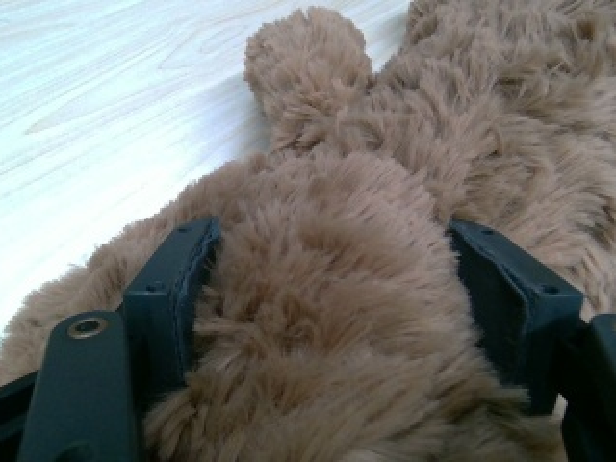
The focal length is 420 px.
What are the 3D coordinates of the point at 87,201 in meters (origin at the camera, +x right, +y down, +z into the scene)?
(-0.096, -0.013, 0.178)

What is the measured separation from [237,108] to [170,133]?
3.8 cm

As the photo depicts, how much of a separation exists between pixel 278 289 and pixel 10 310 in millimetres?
125

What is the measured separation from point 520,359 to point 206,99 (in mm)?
191

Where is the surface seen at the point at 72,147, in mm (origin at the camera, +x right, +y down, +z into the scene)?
(-109, -39, 188)

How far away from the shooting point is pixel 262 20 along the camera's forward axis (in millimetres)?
254

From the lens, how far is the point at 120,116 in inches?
7.90

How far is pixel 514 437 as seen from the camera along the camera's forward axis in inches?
2.98

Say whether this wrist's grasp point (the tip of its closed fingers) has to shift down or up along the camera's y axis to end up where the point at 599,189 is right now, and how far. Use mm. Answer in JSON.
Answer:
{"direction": "up", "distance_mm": 20}

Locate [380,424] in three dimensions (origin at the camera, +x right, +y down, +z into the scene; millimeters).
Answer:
(12, 34, 73)

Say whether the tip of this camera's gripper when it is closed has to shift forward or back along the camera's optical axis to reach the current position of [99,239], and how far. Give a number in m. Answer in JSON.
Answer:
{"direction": "forward", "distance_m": 0.057}

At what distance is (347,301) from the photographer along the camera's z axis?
0.085 meters

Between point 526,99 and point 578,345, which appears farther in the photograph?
point 526,99

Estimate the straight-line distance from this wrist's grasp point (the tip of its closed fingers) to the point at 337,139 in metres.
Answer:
0.048

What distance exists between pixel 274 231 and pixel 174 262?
2.3 cm

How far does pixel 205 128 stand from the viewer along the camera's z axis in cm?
20.8

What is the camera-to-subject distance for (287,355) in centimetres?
8.0

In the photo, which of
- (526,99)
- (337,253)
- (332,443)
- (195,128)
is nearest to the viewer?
(332,443)

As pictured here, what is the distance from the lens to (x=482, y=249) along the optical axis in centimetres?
9.0

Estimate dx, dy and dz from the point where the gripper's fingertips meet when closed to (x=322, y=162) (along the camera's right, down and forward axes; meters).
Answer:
(-0.002, -0.026, 0.002)

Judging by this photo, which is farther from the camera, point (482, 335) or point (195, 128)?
point (195, 128)

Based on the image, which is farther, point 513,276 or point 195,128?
point 195,128

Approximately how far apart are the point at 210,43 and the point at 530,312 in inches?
8.78

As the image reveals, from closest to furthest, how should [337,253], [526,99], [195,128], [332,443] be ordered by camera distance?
[332,443]
[337,253]
[526,99]
[195,128]

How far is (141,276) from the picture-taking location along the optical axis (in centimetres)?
7.8

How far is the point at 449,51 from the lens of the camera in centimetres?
16.4

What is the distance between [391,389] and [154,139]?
16.8 cm
